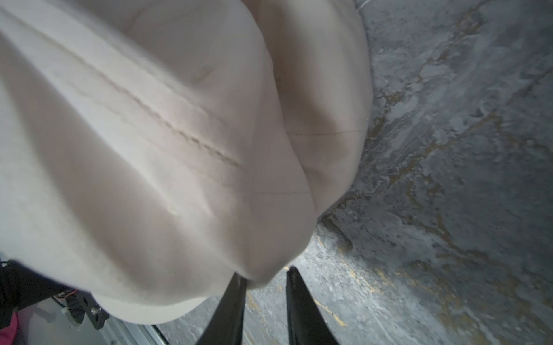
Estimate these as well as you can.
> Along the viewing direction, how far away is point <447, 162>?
10.5 cm
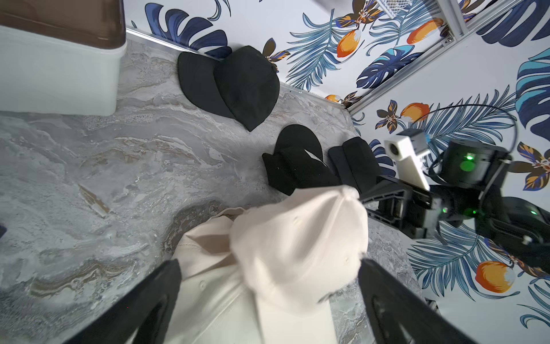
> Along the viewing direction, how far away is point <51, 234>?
21.6 cm
